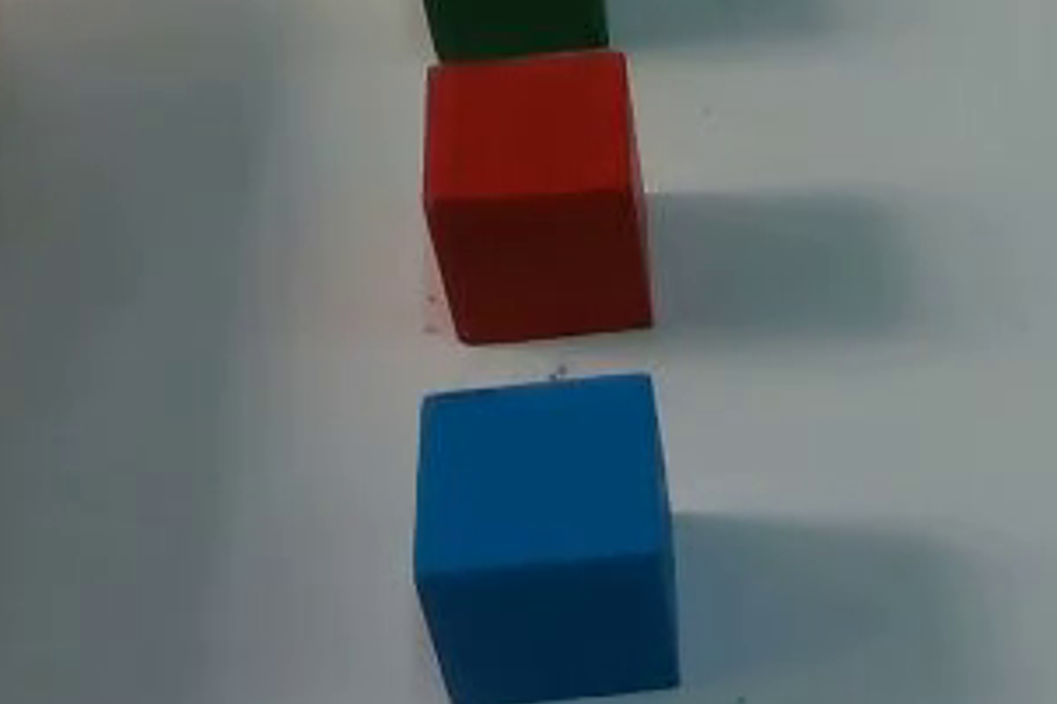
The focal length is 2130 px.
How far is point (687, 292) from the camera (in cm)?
52.1
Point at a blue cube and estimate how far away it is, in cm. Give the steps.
Location: (547, 537)
Edge pixels: (525, 386), (559, 700)
Size in pixels = √((559 - 525)² + (700 - 386)²) = 316 px
Actual size ≈ 6.7 cm
Distance = focal length · actual size / size in pixels = 2130 · 6.7 / 316 = 45.2 cm
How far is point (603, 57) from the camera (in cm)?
49.8
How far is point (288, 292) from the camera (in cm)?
52.8
